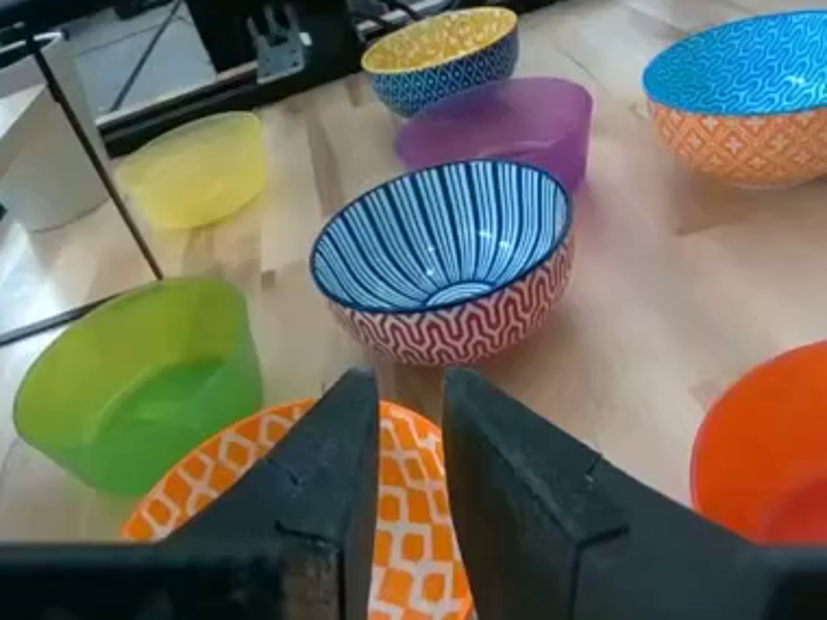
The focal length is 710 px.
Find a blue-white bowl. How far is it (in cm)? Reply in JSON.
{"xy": [442, 253], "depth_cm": 36.7}
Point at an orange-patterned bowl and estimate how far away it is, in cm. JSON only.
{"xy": [418, 590], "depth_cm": 21.8}
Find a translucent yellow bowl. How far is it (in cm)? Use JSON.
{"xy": [192, 177], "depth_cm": 61.8}
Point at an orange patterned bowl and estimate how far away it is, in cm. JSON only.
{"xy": [778, 92], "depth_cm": 39.3}
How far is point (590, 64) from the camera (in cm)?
56.1
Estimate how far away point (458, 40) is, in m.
0.585
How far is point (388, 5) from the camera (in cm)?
75.4
